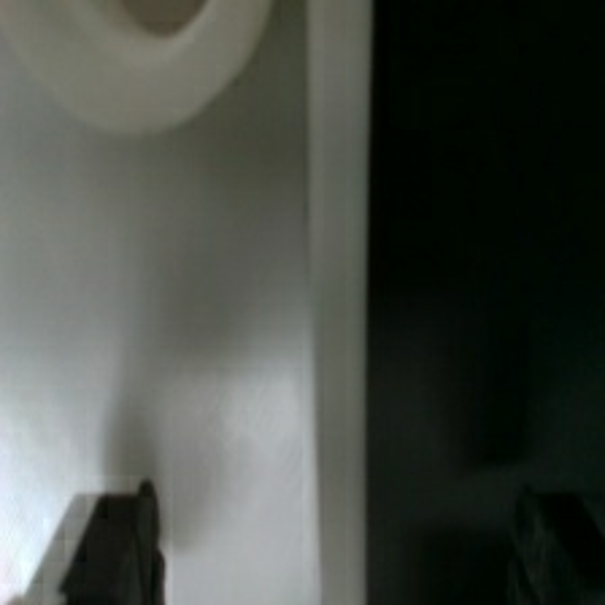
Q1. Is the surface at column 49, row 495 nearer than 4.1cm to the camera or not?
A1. No.

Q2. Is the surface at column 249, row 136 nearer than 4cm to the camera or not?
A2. No.

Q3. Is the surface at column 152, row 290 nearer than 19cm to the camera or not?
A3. Yes.

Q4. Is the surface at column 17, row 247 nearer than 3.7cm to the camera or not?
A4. No.

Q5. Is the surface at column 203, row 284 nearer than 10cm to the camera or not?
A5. Yes.

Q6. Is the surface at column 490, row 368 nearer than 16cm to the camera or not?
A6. Yes.

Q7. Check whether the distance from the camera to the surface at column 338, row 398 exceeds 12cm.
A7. No.

